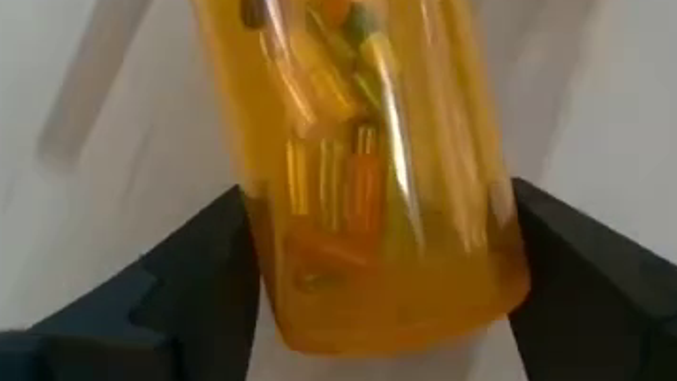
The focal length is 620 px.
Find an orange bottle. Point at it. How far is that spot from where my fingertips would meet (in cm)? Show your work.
Where the fingertips would meet: at (373, 208), depth ≈ 10.9 cm
Orange bottle: at (353, 82), depth ≈ 8.0 cm
Forward = object depth - fingertip depth = 8.0 - 10.9 = -2.9 cm
Right of the fingertips ≈ -0.5 cm
Down from the fingertips ≈ -2.1 cm
Distance = √(forward² + right² + down²) = √((-2.9)² + (-0.5)² + (-2.1)²) = 3.6 cm
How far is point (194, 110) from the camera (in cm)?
12.1
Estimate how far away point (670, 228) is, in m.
0.126
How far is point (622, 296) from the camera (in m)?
0.065
